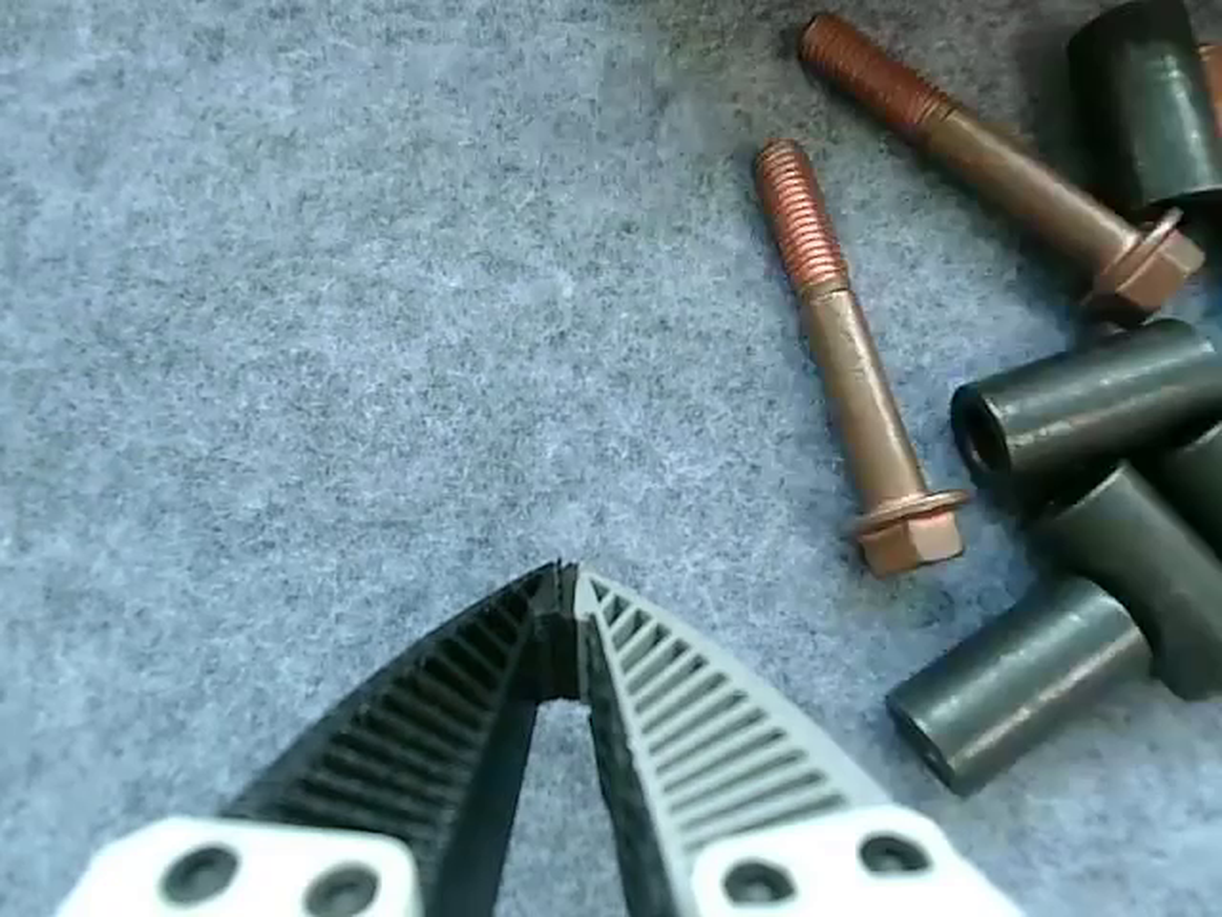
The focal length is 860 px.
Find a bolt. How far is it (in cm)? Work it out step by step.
Location: (856, 381)
Edge pixels: (805, 154), (921, 564)
Size in the image = √((921 − 805)² + (564 − 154)²) = 426 px
Physical size ≈ 6.6 cm
Depth = focal length × physical size / size in the image = 860 × 6.6 / 426 = 13.3 cm
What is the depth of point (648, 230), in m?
0.140
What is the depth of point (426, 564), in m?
0.134
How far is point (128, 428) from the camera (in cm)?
13.8
